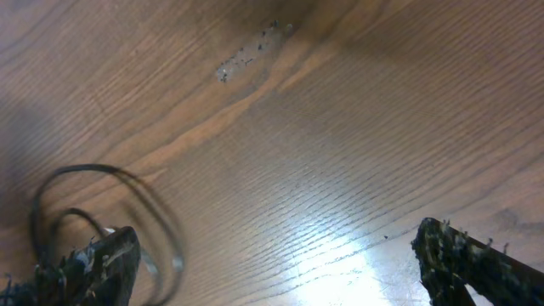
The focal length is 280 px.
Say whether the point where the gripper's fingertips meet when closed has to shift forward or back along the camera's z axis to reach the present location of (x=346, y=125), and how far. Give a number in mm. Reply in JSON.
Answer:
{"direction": "forward", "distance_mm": 146}

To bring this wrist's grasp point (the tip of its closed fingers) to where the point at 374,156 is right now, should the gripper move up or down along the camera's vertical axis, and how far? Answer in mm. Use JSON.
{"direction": "up", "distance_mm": 31}

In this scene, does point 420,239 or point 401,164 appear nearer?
point 420,239

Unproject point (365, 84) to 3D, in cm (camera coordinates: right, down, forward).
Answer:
(8.1, -5.7, 23.3)

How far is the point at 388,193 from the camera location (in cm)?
24.0

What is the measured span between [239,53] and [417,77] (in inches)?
6.07

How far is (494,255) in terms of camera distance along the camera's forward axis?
0.218 ft

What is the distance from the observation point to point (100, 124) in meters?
0.294

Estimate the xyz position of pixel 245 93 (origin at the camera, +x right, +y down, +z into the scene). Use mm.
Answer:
(-23, -54, 256)

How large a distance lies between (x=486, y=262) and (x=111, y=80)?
32.4cm

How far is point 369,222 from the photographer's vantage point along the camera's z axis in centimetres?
24.7

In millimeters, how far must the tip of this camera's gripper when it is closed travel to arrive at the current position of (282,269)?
194

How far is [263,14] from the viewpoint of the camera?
243 millimetres

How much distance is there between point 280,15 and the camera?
9.46 inches

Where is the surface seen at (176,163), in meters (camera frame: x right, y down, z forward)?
(-0.095, 0.012, 0.280)

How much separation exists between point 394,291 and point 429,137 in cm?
14.3

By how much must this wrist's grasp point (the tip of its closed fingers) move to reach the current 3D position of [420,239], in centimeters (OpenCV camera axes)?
(5.1, -0.5, -0.2)

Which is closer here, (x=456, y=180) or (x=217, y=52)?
(x=456, y=180)

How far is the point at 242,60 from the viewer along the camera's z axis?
0.828 ft

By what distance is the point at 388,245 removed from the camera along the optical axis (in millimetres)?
246

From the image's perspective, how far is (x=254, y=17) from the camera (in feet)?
0.804

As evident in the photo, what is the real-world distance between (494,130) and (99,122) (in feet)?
1.211

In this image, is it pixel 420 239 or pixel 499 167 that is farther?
pixel 499 167

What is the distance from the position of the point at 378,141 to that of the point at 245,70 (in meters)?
0.134

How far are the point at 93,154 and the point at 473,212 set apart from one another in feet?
1.223
